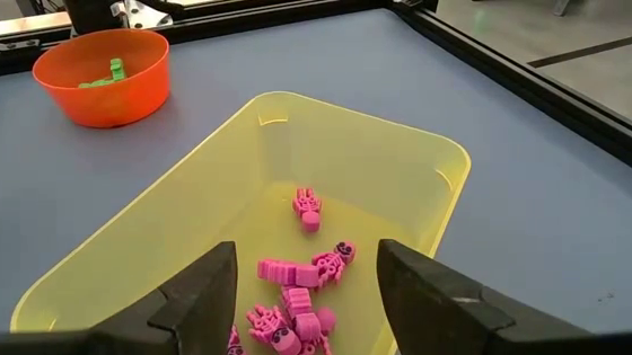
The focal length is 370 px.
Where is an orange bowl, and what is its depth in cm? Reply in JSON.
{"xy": [106, 106], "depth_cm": 30.9}
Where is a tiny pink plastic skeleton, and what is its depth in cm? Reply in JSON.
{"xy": [307, 203], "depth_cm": 23.8}
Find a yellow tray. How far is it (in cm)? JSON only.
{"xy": [384, 169], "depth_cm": 22.1}
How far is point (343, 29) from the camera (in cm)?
45.6
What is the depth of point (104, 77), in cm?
38.1
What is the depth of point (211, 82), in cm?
37.7
